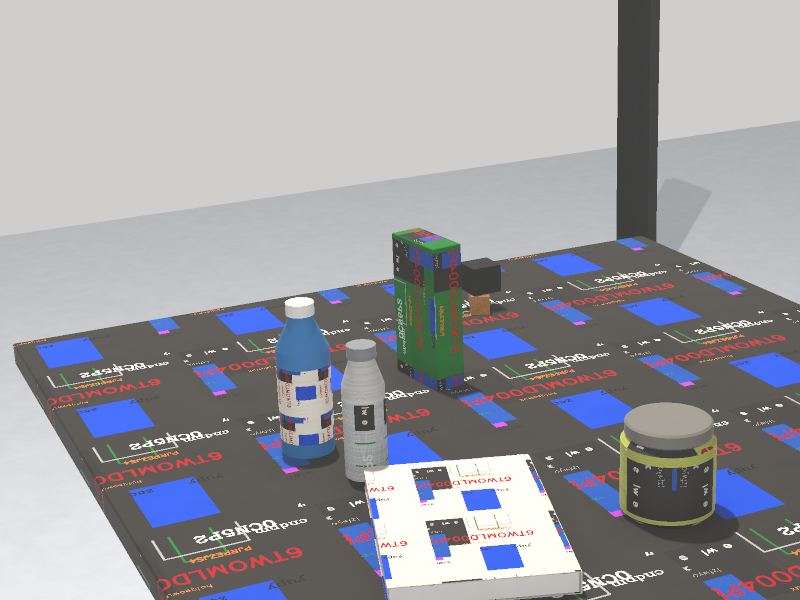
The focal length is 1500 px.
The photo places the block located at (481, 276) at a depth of 6.5 feet.
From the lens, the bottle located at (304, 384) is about 5.1 feet away.
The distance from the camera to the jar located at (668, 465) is 4.5 feet.
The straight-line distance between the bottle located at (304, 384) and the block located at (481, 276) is 1.6 feet.
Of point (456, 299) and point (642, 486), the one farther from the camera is point (456, 299).
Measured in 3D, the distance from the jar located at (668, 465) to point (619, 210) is 12.0 feet.
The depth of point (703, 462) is 4.5 feet.
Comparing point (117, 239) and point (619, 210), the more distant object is point (117, 239).
